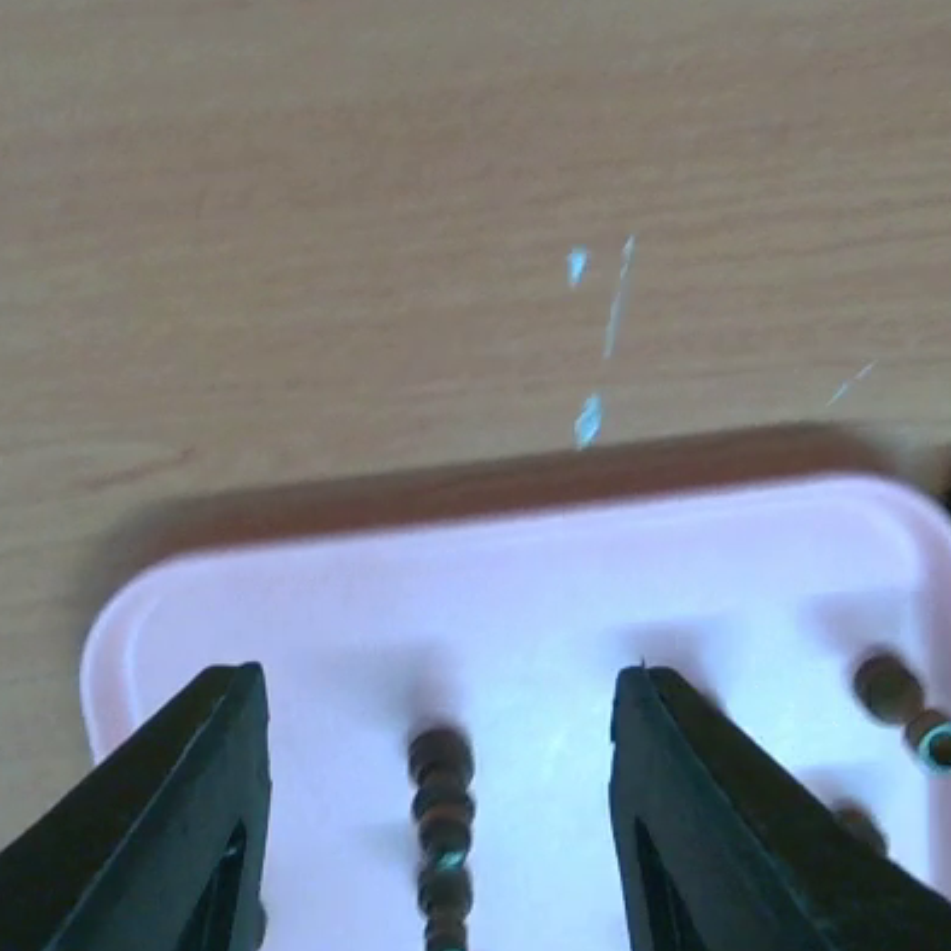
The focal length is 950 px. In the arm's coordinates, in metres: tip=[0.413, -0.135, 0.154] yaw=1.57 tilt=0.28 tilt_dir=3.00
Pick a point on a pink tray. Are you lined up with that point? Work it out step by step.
Pink tray: at (498, 626)
Where the gripper would land: (422, 434)
Offset right in the image: about 0.019 m
Offset up in the image: about -0.050 m
Image right, in the arm's axes = (cos(yaw), sin(yaw)) = (cos(1.57), sin(1.57)) = (0.001, 1.000)
Image up, in the arm's axes = (-sin(yaw), cos(yaw)) = (-1.000, 0.001)
Move = offset right * image right + offset up * image up = 0.019 * (0.001, 1.000) + (-0.050) * (-1.000, 0.001) = (0.050, 0.019) m
New position = tip + move = (0.413, -0.135) + (0.050, 0.019) = (0.463, -0.116) m
Distance to move = sqrt(0.050^2 + 0.019^2) = 0.053 m
Lined up (within 0.02 m)? 0.053 >= 0.02, so no
